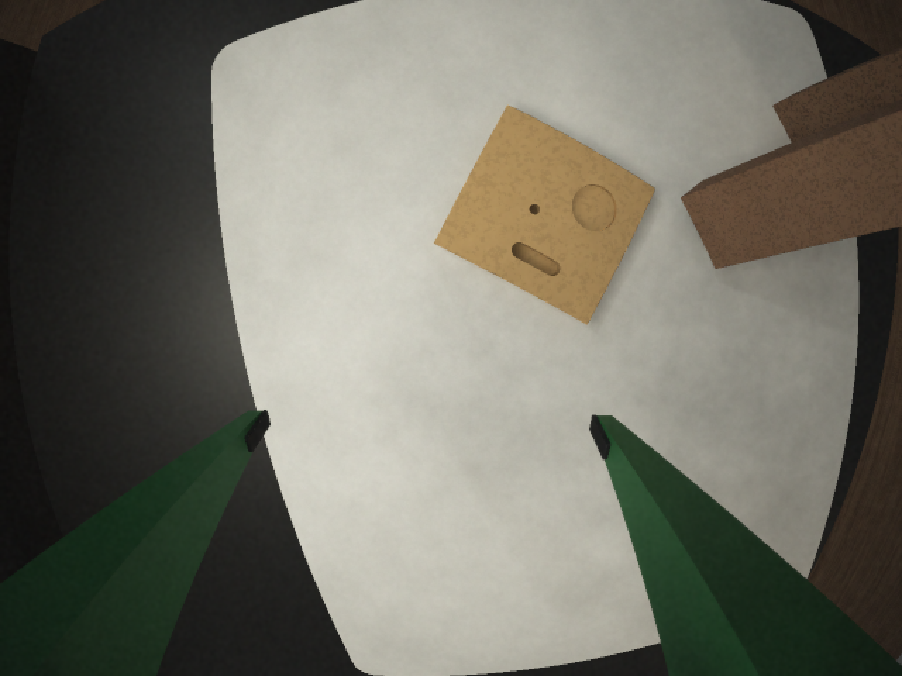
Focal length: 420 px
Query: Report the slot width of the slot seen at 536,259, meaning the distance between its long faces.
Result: 0.8cm
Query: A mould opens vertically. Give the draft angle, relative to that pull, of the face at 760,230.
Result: 26°
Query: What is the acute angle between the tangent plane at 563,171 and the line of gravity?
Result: 90°
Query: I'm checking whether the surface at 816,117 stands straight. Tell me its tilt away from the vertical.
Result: 0°
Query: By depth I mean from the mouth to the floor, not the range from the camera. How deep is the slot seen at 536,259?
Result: 0.9cm
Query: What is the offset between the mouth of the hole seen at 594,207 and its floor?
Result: 0.3cm
